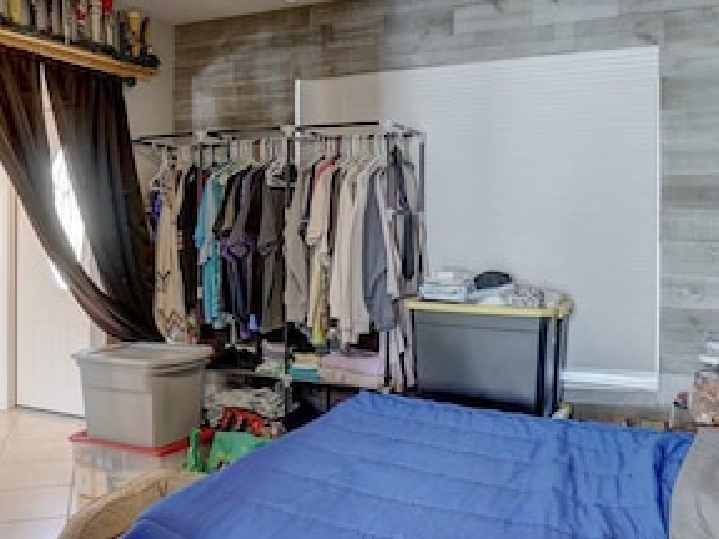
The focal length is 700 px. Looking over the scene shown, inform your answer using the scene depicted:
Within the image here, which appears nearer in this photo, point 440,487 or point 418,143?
point 440,487

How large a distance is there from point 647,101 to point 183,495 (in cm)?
267

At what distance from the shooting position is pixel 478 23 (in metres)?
3.57

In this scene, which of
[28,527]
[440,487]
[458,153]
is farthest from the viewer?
[458,153]

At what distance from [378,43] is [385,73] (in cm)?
18

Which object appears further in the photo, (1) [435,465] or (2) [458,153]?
(2) [458,153]

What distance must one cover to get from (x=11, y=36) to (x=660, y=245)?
312cm

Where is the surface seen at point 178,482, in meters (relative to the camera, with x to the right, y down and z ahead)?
(-0.80, 0.92, 3.09)

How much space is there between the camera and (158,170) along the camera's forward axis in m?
4.25

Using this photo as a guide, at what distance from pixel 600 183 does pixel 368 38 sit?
4.85ft

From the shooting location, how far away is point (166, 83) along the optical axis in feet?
14.2

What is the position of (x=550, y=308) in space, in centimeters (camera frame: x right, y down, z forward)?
(84, 16, 314)

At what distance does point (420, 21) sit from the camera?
146 inches

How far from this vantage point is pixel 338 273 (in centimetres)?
351

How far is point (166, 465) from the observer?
3491mm

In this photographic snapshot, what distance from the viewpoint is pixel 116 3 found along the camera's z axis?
3.83 metres

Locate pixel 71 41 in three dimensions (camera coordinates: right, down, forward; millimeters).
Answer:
(-1487, -1179, 3474)

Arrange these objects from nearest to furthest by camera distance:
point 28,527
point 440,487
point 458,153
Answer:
point 440,487 → point 28,527 → point 458,153

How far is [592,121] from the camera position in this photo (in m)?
3.36

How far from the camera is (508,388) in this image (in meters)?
3.18

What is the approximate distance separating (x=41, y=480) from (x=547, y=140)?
3.07 m

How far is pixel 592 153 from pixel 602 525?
2122 mm

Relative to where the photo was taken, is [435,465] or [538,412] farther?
[538,412]
